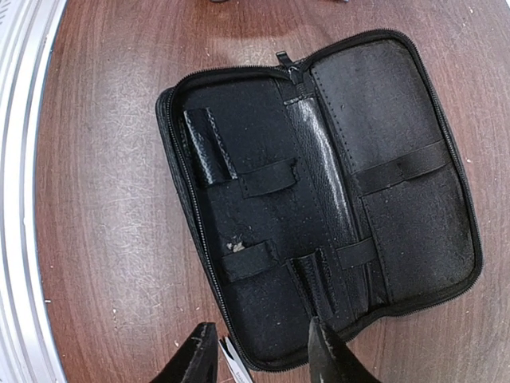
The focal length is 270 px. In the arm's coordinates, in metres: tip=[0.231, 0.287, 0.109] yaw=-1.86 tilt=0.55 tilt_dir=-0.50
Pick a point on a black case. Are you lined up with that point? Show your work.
Black case: pixel (315, 165)
Going straight down, the gripper lands at: (247, 286)
Offset right in the picture ≈ 0.051 m
Offset up in the picture ≈ 0.082 m
Picture right, in the arm's axes = (cos(yaw), sin(yaw)) = (cos(-1.86), sin(-1.86)) = (-0.285, -0.958)
Picture up, in the arm's axes = (-sin(yaw), cos(yaw)) = (0.958, -0.285)
Move = offset right · picture right + offset up · picture up = 0.051 · (-0.285, -0.958) + 0.082 · (0.958, -0.285) = (0.064, -0.072) m
Goal = tip + move = (0.231, 0.287) + (0.064, -0.072) = (0.295, 0.215) m
Distance to move = √(0.064² + (-0.072)²) = 0.096 m
Lined up (within 0.02 m)? 0.096 ≥ 0.02, so no
